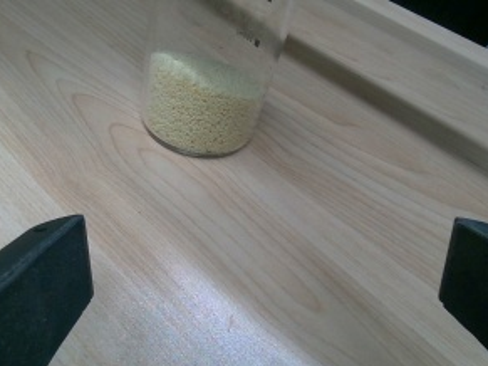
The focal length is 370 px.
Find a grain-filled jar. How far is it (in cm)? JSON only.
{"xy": [217, 37], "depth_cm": 13.4}
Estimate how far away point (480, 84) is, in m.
0.335
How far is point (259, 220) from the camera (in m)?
0.155
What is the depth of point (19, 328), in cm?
6.1
